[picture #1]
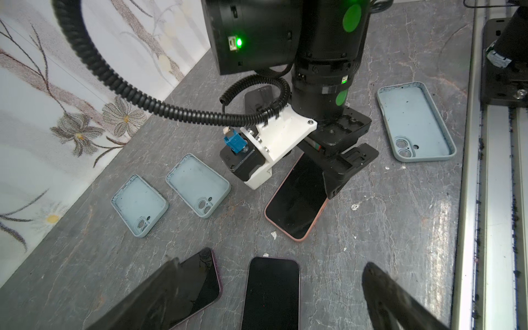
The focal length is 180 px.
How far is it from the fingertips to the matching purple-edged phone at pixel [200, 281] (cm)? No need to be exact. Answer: Estimated at 23 centimetres.
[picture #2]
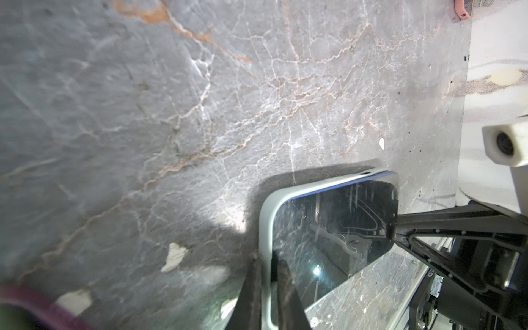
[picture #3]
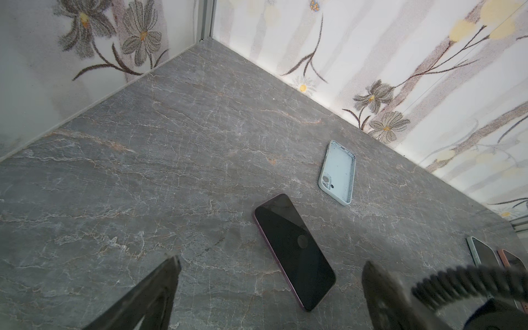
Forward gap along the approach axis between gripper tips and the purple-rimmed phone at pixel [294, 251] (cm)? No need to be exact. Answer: Something like 13 centimetres.
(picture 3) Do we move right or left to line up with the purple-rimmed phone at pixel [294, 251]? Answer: Right.
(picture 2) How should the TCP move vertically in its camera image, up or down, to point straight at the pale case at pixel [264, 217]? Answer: It's up.
